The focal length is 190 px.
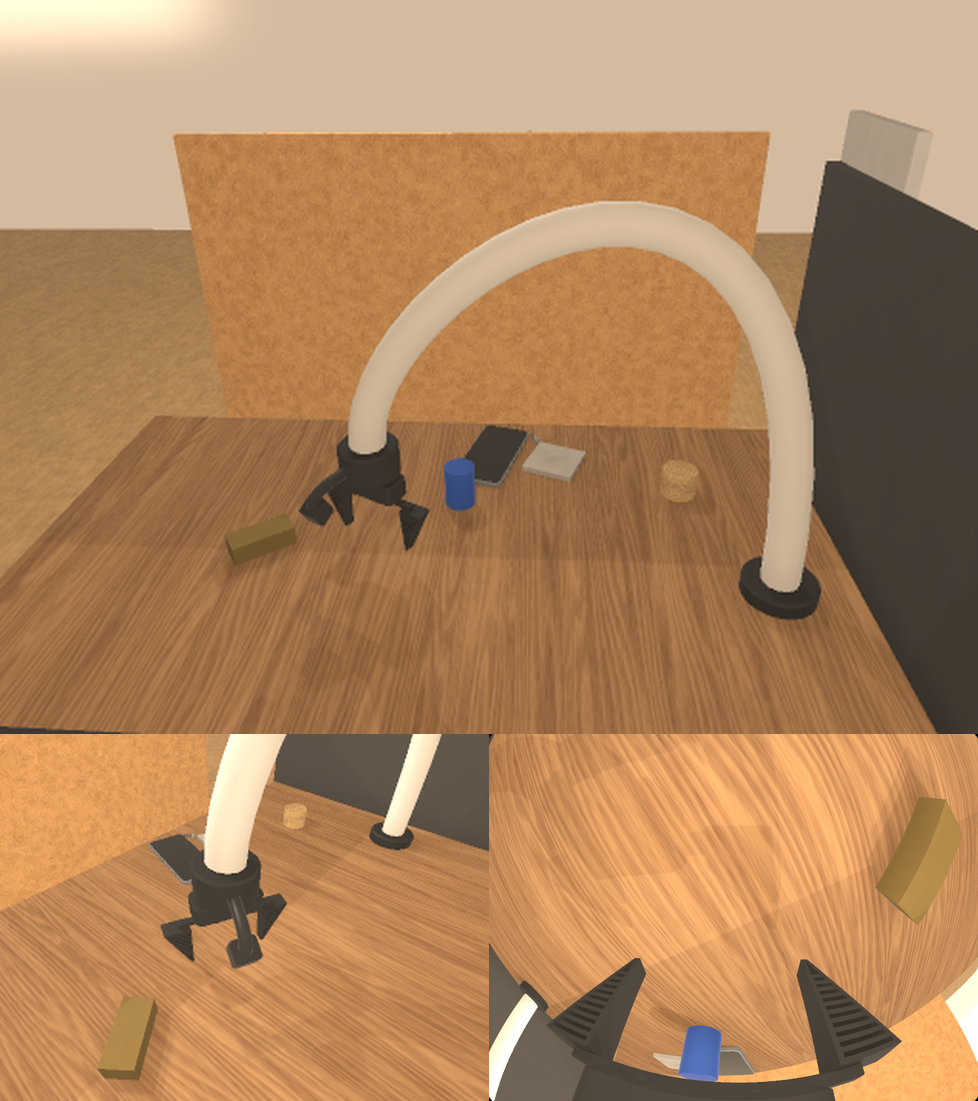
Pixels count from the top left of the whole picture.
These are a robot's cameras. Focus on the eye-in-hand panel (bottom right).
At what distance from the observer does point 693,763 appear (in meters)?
0.074

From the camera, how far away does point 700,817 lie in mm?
89

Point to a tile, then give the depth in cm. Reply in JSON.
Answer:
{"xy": [668, 1060], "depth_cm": 26.1}

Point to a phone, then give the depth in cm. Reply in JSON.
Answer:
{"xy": [733, 1062], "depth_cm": 24.0}

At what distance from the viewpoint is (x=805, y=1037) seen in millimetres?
206

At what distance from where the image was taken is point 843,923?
11.8 centimetres

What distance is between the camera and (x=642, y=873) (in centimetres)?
10.5

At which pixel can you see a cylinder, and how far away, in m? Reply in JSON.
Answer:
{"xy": [701, 1054], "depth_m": 0.157}

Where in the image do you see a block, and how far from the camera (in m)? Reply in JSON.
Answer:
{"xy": [920, 859], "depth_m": 0.067}

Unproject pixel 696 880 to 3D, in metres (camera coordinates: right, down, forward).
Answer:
(-0.021, -0.022, 0.107)

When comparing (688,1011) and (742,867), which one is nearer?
(742,867)

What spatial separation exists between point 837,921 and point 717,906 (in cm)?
8.2

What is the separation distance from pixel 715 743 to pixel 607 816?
75mm

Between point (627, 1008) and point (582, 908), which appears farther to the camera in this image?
point (582, 908)

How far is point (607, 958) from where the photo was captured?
14.4 cm

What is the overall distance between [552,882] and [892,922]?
28.8 cm

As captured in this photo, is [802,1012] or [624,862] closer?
[624,862]

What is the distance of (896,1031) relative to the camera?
0.362 metres

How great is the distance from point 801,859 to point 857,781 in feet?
0.202

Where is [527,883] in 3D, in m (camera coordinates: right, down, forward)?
(-0.210, -0.035, 0.106)

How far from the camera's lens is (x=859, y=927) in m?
0.119
